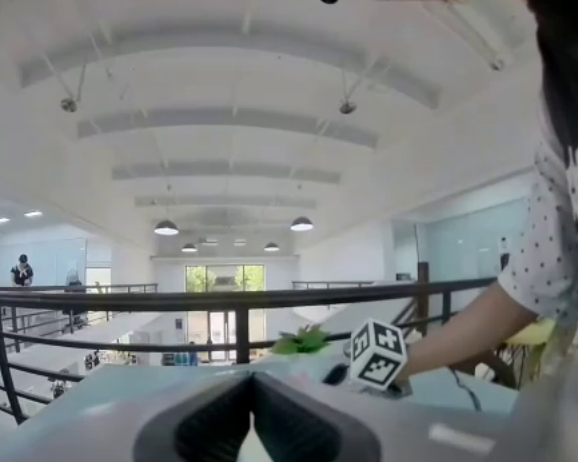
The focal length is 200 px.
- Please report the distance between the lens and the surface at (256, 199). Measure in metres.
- 6.173 metres
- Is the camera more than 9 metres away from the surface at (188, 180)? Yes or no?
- no
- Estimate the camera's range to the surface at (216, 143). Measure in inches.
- 155.1 inches
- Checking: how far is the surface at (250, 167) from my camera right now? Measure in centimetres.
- 489.8 centimetres
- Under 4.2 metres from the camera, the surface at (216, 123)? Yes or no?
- yes
